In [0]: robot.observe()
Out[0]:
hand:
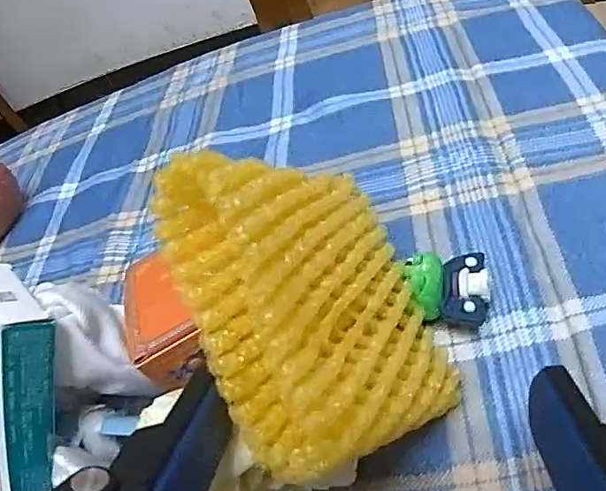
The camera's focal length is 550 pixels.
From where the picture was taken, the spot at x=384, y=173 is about 0.233m away.
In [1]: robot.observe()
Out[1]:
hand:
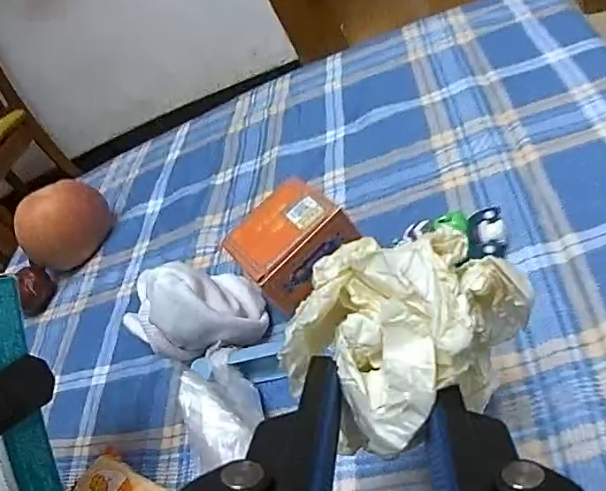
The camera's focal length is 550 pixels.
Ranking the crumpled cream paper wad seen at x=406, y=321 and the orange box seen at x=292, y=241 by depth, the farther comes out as the orange box.
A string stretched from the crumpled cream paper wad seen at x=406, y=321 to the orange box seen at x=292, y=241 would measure 0.093m.
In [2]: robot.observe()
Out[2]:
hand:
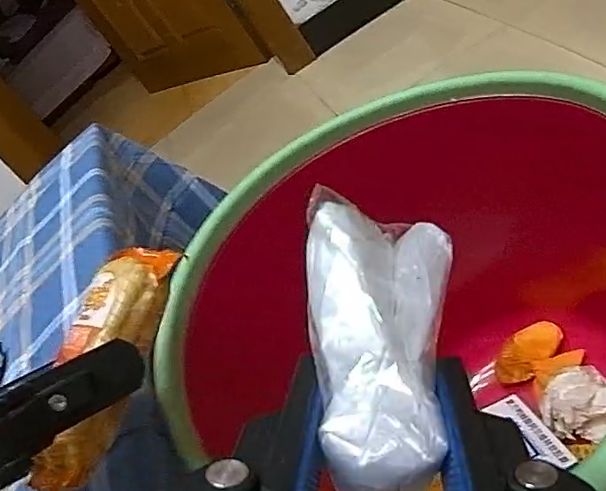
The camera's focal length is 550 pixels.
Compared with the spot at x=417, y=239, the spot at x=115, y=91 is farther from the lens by 2.660m.
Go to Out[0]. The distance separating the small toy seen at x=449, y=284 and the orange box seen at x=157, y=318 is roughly 0.091m.
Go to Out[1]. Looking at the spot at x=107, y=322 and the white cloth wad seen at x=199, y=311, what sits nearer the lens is the white cloth wad seen at x=199, y=311.
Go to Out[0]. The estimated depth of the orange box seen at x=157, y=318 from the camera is 0.151m.
